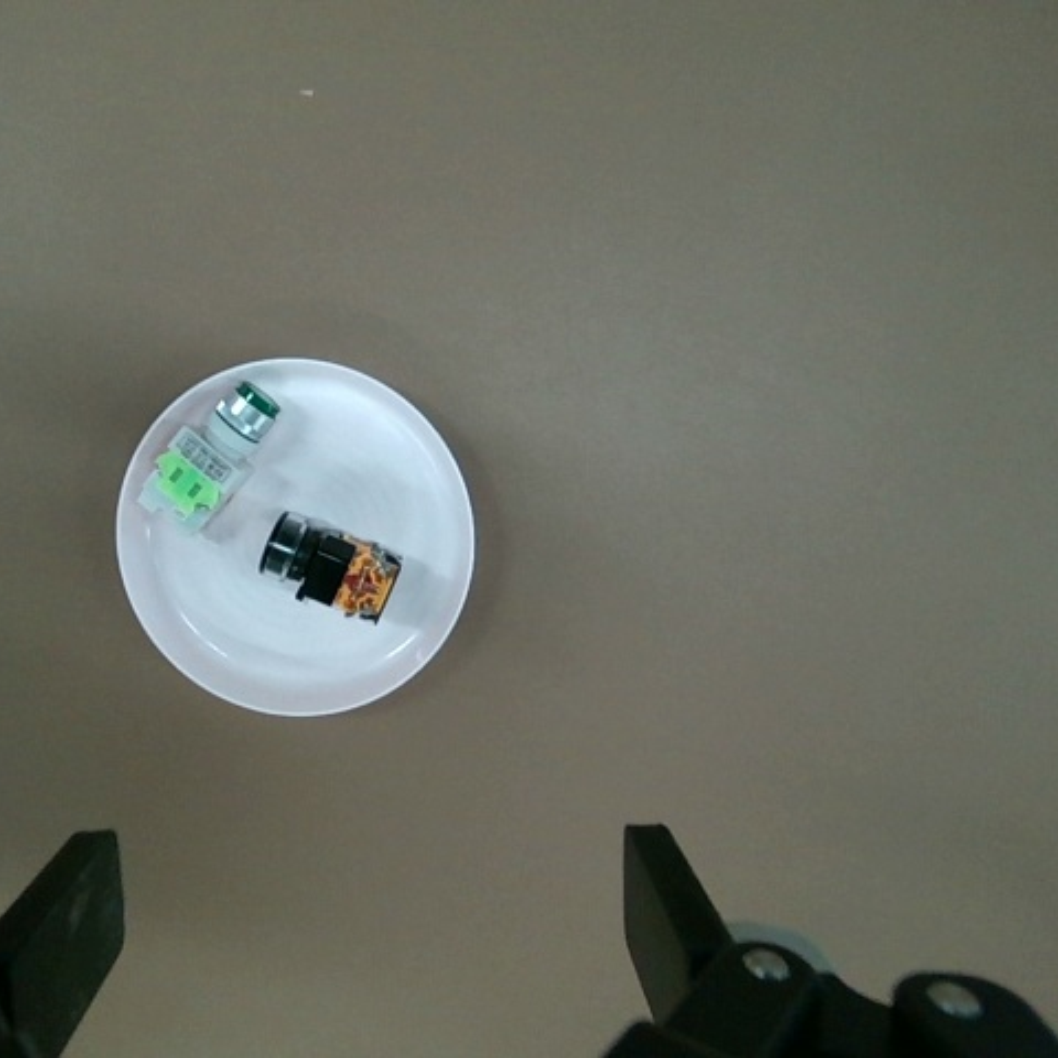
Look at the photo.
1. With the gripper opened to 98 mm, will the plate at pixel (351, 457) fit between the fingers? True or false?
false
